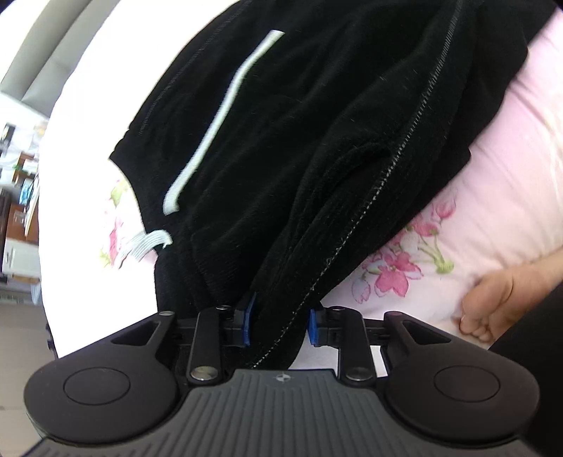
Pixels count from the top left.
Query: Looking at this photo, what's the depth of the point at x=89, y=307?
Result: Close to 0.328 metres.
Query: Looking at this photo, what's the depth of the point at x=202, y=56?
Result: Close to 0.261 metres.
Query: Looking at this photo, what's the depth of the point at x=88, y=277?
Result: Close to 0.344 metres.
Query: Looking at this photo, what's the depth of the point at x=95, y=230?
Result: Close to 0.358 metres.
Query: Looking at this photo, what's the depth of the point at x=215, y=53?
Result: Close to 0.250 metres.
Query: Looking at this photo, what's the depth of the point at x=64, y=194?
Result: Close to 0.488 metres.
